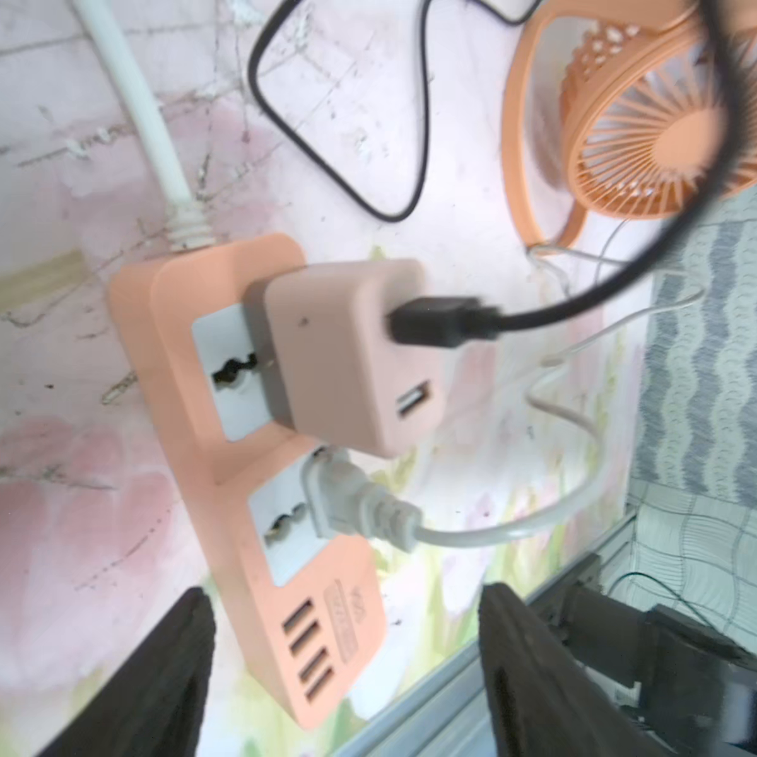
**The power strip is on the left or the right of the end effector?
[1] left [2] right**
[1] left

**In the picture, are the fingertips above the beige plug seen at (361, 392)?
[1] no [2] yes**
[1] no

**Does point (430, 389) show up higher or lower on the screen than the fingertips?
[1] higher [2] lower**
[1] higher

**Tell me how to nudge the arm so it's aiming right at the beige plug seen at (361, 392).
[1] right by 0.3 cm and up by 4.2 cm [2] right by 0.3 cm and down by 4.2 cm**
[1] right by 0.3 cm and up by 4.2 cm

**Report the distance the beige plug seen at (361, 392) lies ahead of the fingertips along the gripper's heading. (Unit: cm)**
1.8 cm

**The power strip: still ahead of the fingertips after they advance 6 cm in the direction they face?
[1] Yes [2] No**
[2] No

